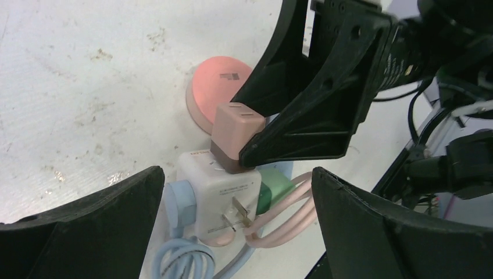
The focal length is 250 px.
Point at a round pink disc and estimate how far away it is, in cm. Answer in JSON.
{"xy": [221, 74], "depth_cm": 30.2}
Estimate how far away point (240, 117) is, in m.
0.179
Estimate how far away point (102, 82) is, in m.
0.264
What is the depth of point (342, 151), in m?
0.191
